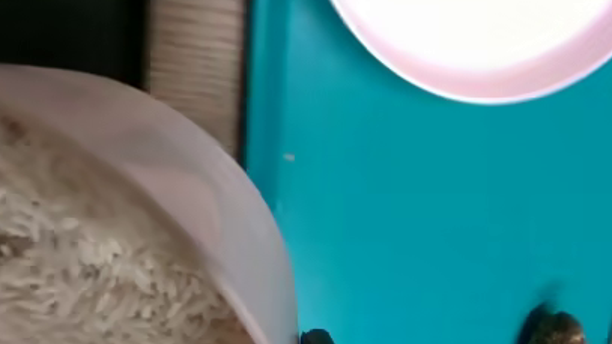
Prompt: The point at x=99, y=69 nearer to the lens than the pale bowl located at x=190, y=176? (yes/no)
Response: no

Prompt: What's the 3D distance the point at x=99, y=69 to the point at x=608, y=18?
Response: Straight line: 22.9 cm.

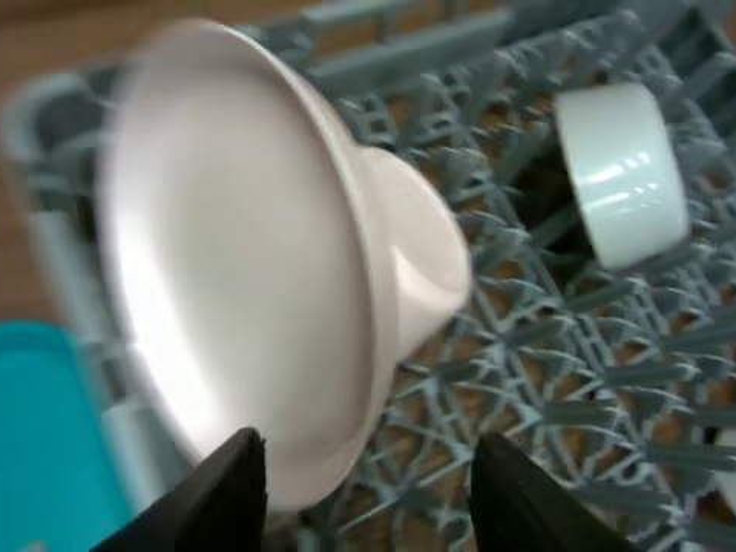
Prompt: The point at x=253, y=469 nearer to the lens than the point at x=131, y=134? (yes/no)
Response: yes

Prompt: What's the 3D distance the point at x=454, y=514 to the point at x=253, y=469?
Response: Straight line: 25.1 cm.

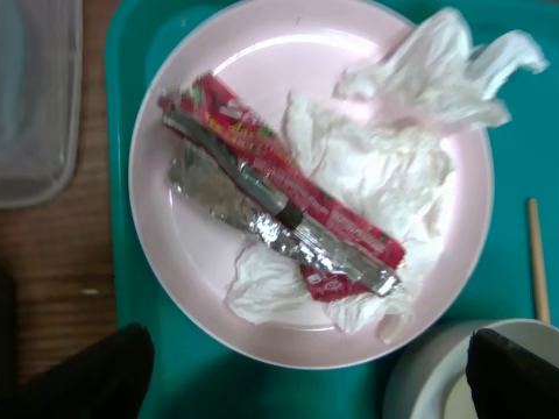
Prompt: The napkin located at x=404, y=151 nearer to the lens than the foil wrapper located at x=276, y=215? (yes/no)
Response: no

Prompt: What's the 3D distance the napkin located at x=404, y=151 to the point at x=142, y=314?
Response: Straight line: 15.9 cm.

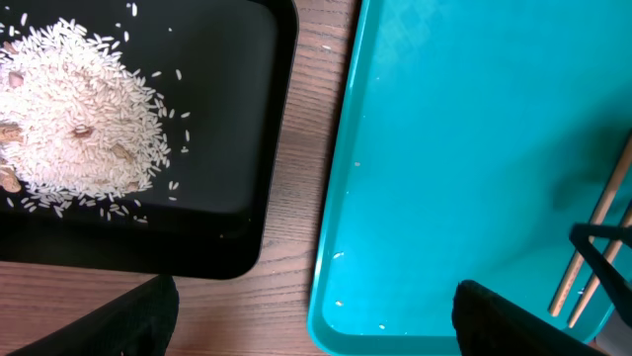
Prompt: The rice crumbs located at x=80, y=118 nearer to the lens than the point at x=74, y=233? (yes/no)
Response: yes

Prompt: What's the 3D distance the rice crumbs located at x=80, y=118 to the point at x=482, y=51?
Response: Straight line: 26.7 cm.

